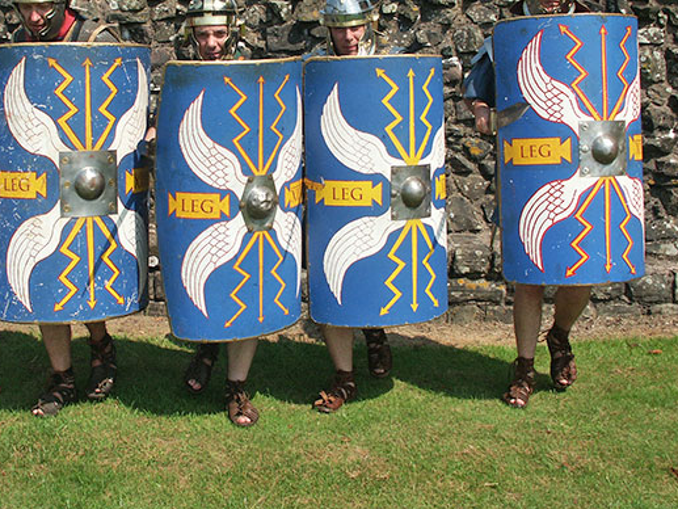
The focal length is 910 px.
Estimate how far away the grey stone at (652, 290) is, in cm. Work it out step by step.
Edge pixels: (627, 287), (673, 287)
Actual size ≈ 26.3 cm
Size in the image = 673 - 627 = 46 px
Depth = focal length · actual size / size in the image = 910 · 26.3 / 46 = 520.3 cm
